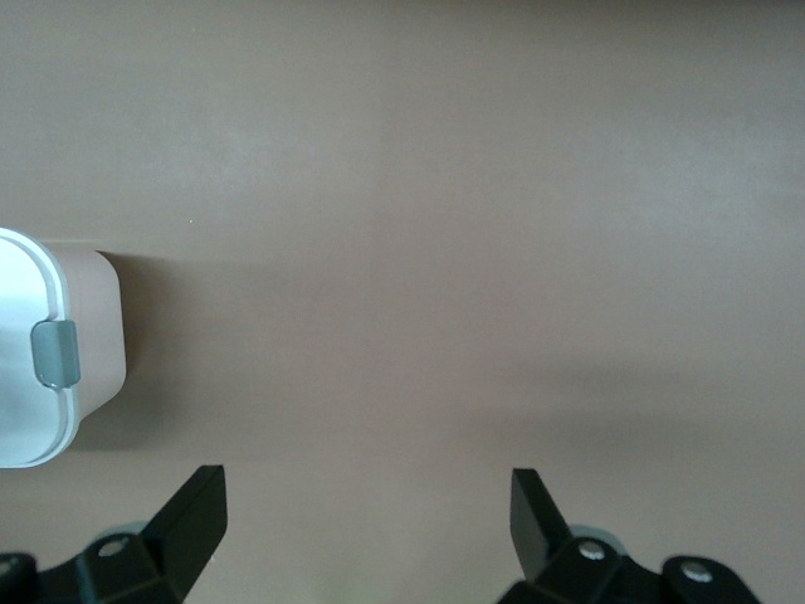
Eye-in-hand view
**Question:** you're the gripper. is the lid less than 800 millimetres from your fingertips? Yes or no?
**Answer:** Yes.

